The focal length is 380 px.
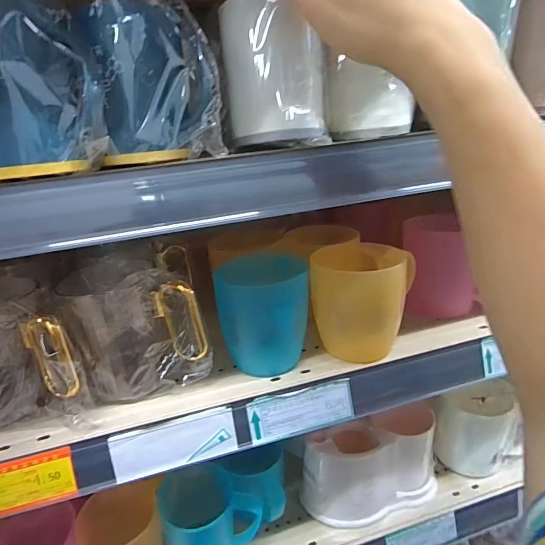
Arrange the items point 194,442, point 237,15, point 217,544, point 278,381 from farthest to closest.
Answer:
1. point 217,544
2. point 278,381
3. point 194,442
4. point 237,15

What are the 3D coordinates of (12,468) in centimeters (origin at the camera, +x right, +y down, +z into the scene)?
(-20.0, 15.0, 27.8)

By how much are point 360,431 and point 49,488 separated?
0.35 m

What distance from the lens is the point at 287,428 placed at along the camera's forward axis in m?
0.34

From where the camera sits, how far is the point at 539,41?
377mm

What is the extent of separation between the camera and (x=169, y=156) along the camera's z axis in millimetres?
278

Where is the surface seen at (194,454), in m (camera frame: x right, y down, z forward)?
(-0.067, 0.153, 0.318)

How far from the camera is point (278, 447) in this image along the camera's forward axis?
0.47 metres

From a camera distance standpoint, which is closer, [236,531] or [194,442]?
[194,442]

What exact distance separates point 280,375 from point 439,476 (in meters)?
0.37

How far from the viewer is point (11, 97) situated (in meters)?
0.23

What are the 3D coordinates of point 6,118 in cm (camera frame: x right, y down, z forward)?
(-17.7, -10.2, 23.9)

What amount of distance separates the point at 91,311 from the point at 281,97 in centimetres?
22.2

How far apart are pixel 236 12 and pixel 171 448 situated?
344mm

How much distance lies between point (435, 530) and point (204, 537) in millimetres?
286

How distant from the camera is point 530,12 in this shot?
0.38m

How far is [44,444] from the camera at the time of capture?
29.7cm

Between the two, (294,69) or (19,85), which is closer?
(19,85)

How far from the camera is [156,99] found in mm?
270

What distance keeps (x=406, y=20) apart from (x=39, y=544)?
606mm

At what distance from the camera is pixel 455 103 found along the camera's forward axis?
7.60 inches

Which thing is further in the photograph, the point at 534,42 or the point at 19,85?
the point at 534,42

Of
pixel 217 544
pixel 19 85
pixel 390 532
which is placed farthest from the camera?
pixel 390 532
